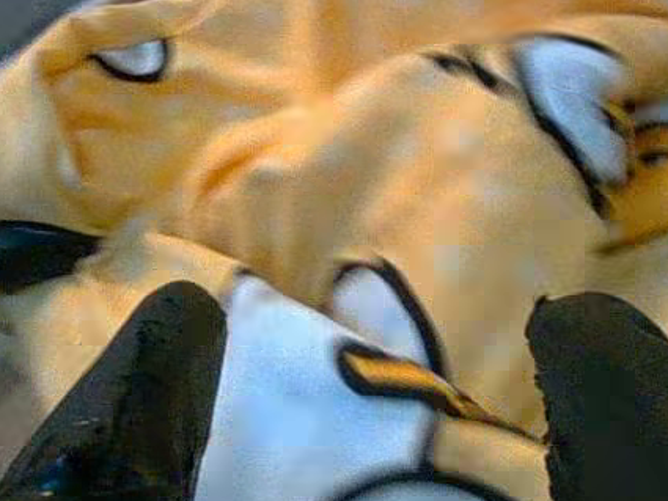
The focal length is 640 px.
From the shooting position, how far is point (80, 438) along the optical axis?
6.4cm

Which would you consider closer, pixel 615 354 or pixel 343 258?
pixel 615 354

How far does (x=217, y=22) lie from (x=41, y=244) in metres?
0.115

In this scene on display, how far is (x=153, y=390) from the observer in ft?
0.242

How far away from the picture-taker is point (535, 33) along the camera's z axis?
0.768 feet

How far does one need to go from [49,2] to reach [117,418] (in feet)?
3.427

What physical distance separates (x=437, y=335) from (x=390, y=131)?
7.2 cm

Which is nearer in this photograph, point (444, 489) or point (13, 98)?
point (444, 489)

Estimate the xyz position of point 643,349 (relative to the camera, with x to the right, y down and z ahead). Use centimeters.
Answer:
(3.9, 1.2, 7.9)

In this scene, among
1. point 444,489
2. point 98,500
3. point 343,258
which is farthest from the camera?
point 343,258

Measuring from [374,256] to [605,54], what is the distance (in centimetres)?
11.8

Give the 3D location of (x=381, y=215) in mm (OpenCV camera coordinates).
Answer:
(16, -12, 217)

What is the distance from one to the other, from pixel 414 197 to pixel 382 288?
3.2cm

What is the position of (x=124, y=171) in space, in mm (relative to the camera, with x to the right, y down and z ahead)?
(-83, -31, 251)

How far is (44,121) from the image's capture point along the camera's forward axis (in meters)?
0.233

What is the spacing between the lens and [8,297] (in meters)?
0.255

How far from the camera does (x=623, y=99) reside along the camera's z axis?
251 mm

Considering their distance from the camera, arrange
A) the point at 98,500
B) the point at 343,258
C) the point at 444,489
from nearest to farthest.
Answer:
the point at 98,500 < the point at 444,489 < the point at 343,258

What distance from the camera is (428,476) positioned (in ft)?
0.552

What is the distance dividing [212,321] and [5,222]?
0.186m

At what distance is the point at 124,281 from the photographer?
238 millimetres

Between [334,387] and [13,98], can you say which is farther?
[13,98]

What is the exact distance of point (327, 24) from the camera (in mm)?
262
